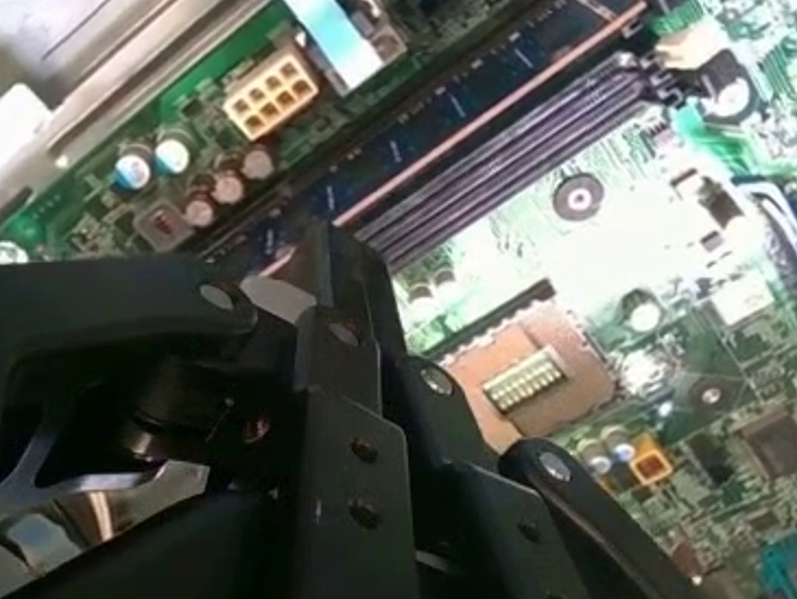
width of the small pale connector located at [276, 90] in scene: 12 mm
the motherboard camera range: 201 mm
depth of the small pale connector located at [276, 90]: 180 mm
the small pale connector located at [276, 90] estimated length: 20 mm
